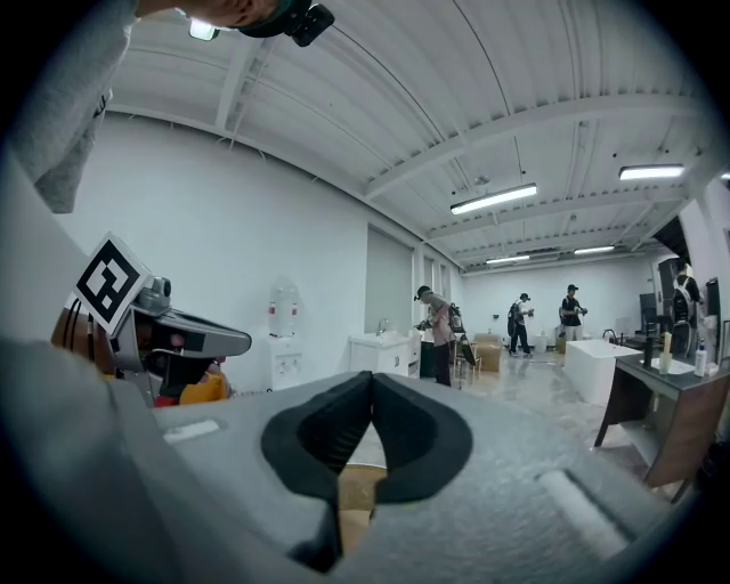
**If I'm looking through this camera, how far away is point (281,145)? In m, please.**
About 1.447 metres.

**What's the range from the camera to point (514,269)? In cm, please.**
416.3 centimetres.

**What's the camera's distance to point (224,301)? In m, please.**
I'd say 1.230 metres.

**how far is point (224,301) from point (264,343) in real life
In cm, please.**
Around 53.2 centimetres.

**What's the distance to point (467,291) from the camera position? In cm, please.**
That's 514.1 centimetres.

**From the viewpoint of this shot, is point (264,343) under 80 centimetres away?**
No.

